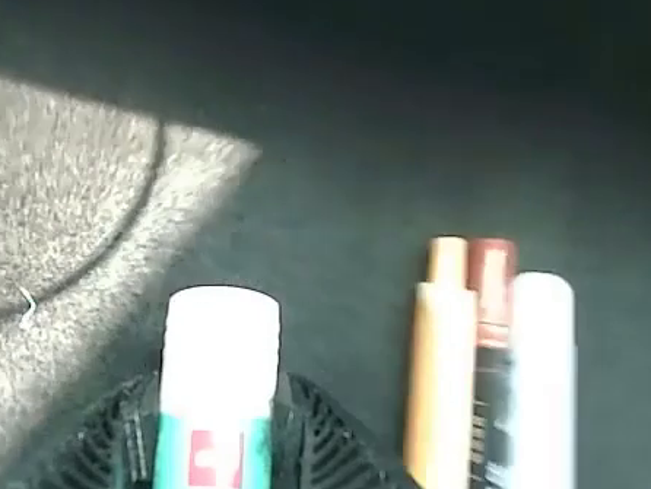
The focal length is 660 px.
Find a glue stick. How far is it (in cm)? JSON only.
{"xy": [212, 463], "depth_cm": 11.4}
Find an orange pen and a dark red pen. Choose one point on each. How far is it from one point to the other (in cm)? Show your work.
Orange pen: at (443, 375), depth ≈ 15.8 cm
Dark red pen: at (491, 332), depth ≈ 16.5 cm
Gap across the image ≈ 1.7 cm
Depth gap = 16.5 - 15.8 = 0.7 cm
Straight-line distance = √(gap across the image² + depth gap²) = √(1.7² + 0.7²) = 1.8 cm
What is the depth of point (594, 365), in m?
0.177
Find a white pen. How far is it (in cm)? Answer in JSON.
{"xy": [542, 435], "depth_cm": 15.7}
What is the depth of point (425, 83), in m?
0.185
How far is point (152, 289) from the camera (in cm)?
16.5
